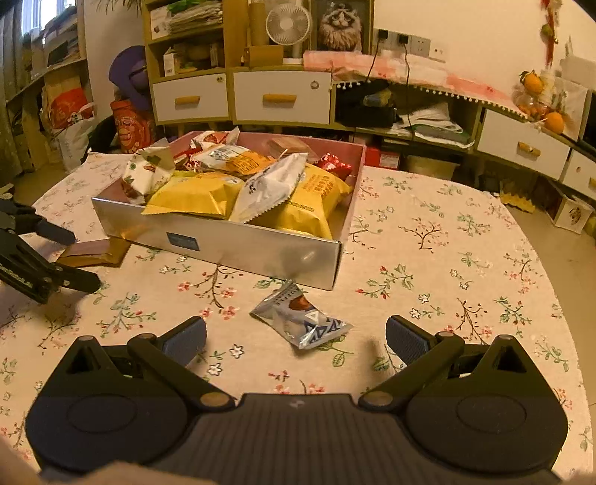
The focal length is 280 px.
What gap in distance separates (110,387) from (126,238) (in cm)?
23.4

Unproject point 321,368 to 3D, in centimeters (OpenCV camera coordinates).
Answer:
(1.6, 6.9, 15.7)

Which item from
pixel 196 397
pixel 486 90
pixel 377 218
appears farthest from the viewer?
pixel 486 90

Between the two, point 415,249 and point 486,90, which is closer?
point 415,249

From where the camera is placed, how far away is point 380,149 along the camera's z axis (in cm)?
95.0

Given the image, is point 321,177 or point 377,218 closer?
point 321,177

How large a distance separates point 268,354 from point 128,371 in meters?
0.10

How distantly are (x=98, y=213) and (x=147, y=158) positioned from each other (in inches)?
3.07

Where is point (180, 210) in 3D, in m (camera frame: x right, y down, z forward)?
(-0.084, -0.032, 0.190)

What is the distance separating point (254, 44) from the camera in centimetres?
85.6

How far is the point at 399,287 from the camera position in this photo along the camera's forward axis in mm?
206

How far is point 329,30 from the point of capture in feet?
2.83

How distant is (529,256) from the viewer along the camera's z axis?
0.23m

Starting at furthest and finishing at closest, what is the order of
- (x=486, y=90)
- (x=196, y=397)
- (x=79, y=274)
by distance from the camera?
(x=486, y=90) → (x=79, y=274) → (x=196, y=397)

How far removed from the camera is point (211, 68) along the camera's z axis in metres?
0.93

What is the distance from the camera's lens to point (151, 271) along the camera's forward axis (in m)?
0.21

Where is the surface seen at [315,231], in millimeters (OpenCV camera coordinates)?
(15, -17, 209)

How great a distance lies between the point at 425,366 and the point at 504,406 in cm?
2.7

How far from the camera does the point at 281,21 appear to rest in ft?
2.55

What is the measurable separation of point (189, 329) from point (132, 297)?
11.9 centimetres

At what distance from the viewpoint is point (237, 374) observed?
0.15 m

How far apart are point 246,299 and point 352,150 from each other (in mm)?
225

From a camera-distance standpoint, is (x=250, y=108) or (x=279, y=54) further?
(x=250, y=108)
